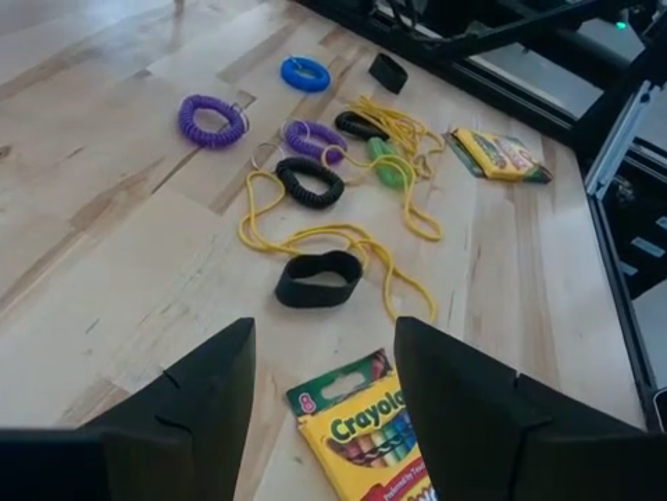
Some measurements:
<question>What is the depth gap between the gripper fingertips and the crayon box at (366,426), along the approach direction only?</question>
<answer>Moving straight along its axis, the tool tip reaches the level of the crayon box at (366,426) after 3.1 inches.</answer>
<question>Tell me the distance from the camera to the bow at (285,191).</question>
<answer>I can't see the bow here.</answer>
